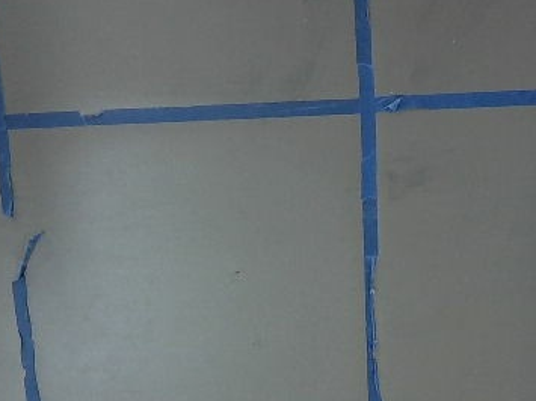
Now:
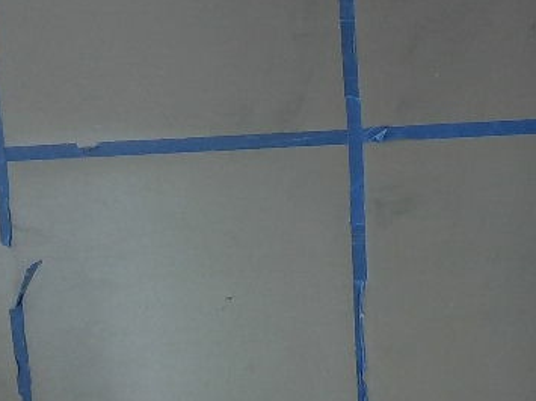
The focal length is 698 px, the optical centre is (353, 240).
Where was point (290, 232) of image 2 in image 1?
[299, 205]
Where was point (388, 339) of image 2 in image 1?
[399, 316]
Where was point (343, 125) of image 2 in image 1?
[355, 94]
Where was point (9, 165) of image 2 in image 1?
[10, 133]
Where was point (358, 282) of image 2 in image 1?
[369, 257]
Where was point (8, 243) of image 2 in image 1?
[9, 214]
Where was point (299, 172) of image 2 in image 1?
[309, 143]
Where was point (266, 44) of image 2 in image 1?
[275, 8]
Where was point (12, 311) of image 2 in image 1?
[15, 283]
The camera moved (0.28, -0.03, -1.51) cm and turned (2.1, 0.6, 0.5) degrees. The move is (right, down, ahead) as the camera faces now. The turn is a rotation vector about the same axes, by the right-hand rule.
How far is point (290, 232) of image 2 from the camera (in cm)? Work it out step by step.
Same point in image 1: (299, 205)
Lens distortion: small
Without the rotation = (299, 205) rotated by (-2.1, -0.6, -0.5) degrees = (292, 231)
Parallax in x = 292 − 290 = 2 px, too small to triangulate
Estimated depth ≈ 49.2 cm
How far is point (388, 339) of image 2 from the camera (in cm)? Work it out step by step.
Same point in image 1: (399, 316)
Lens distortion: small
Without the rotation = (399, 316) rotated by (-2.1, -0.6, -0.5) degrees = (393, 342)
Parallax in x = 393 − 388 = 5 px, too small to triangulate
Estimated depth ≈ 50.5 cm
